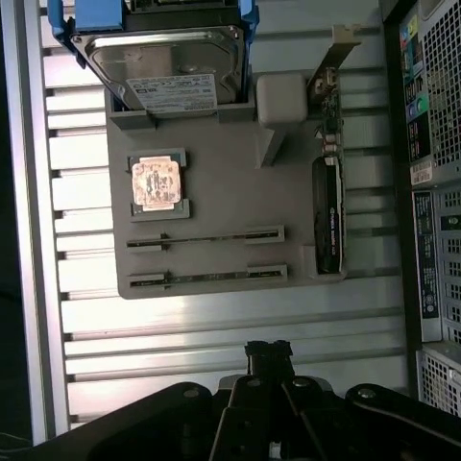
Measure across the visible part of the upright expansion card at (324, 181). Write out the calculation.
Real size ≈ 18.7 cm
Endpoints: (318, 273), (336, 25)
Size in the image = √((336 − 318)² + (273 − 25)²) = 249 px
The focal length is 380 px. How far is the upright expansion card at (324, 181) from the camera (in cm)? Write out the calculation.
Depth = focal length × real size ÷ size in the image = 380 × 18.7 ÷ 249 = 28.5 cm
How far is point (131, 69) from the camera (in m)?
0.250
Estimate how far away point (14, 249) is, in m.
1.157
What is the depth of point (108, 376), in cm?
36.8
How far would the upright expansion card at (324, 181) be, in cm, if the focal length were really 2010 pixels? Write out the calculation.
Depth = focal length × real size ÷ size in the image = 2010 × 18.7 ÷ 249 = 151.0 cm
